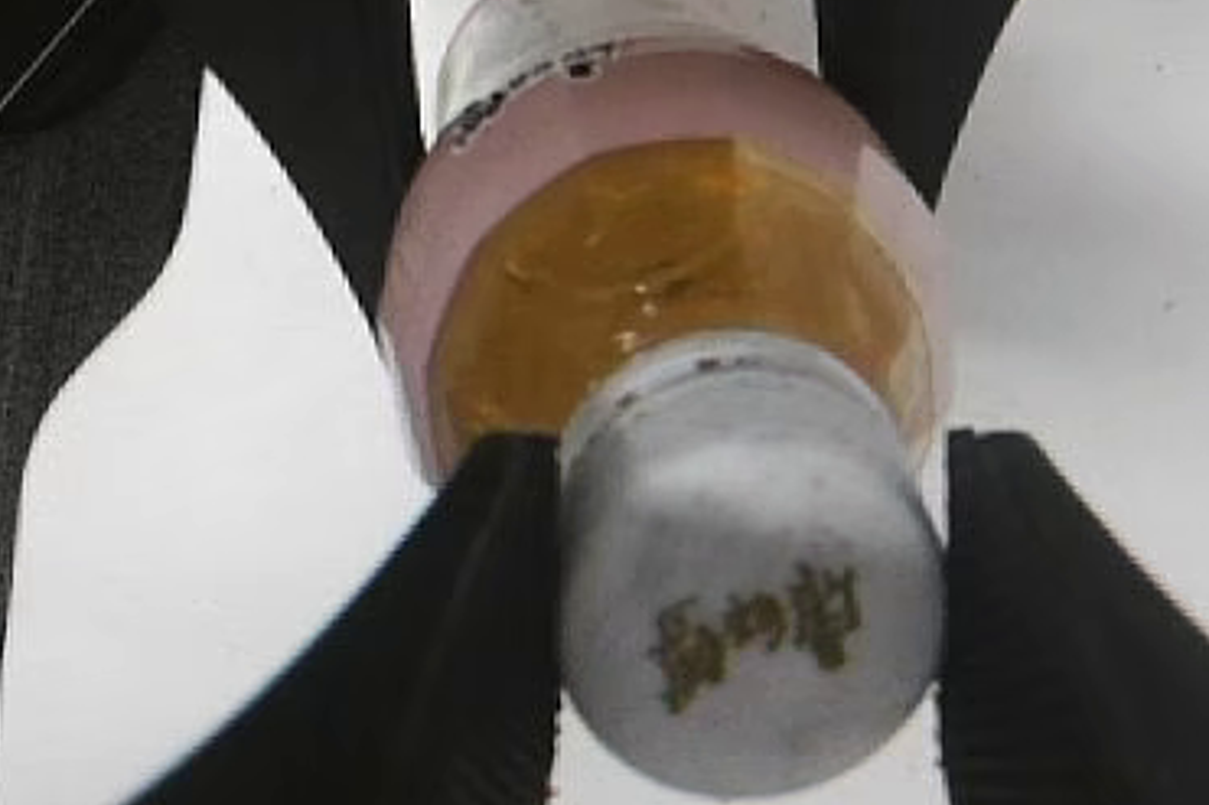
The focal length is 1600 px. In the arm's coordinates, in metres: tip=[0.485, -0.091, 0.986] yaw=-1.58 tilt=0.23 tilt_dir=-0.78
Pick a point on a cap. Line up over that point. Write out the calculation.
Cap: pixel (751, 611)
Spot straight below the gripper: (758, 561)
Gap right in the image ≈ -0.002 m
Gap up in the image ≈ 0.000 m
Image right, in the arm's axes = (cos(yaw), sin(yaw)) = (cos(-1.58), sin(-1.58)) = (-0.009, -1.000)
Image up, in the arm's axes = (-sin(yaw), cos(yaw)) = (1.000, -0.009)
Move = gap right × image right + gap up × image up = -0.002 × (-0.009, -1.000) + 0.000 × (1.000, -0.009) = (0.000, 0.002) m
New position = tip + move = (0.485, -0.091) + (0.000, 0.002) = (0.485, -0.089) m
Distance to move = √(0.000² + 0.002²) = 0.002 m
Already lined up (within 0.02 m)? 0.002 < 0.02, so yes
